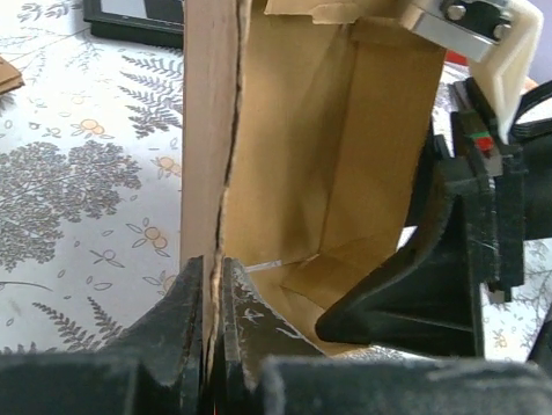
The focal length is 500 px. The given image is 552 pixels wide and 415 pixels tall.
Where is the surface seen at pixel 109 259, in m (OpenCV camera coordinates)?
(-0.097, 0.030, 0.281)

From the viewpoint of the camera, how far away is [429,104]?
0.895ft

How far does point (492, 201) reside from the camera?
0.617ft

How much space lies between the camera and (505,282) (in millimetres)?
244

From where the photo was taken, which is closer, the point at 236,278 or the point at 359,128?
the point at 236,278

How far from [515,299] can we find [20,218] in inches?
14.22

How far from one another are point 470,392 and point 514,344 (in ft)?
1.260

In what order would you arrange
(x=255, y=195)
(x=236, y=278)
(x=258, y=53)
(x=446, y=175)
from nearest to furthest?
1. (x=236, y=278)
2. (x=446, y=175)
3. (x=258, y=53)
4. (x=255, y=195)

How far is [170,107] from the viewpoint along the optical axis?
0.376 meters

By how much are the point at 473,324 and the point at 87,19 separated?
1.094ft

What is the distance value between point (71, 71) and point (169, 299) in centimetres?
31.0

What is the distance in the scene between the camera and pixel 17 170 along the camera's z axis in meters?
0.290

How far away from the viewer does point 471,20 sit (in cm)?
20.1

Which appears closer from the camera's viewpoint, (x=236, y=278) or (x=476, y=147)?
(x=236, y=278)

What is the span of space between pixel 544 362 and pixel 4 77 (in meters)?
0.415

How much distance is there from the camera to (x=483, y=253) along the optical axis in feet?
0.661

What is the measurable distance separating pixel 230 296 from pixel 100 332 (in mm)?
176

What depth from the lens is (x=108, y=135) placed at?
336 millimetres

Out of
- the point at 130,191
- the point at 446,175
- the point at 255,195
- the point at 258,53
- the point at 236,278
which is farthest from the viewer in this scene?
the point at 130,191

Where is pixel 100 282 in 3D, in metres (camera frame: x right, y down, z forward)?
(-0.099, 0.042, 0.270)

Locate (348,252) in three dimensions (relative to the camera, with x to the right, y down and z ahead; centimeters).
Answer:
(4.5, 2.9, 32.6)

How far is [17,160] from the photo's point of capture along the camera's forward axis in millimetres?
295

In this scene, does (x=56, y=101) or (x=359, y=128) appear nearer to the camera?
(x=359, y=128)
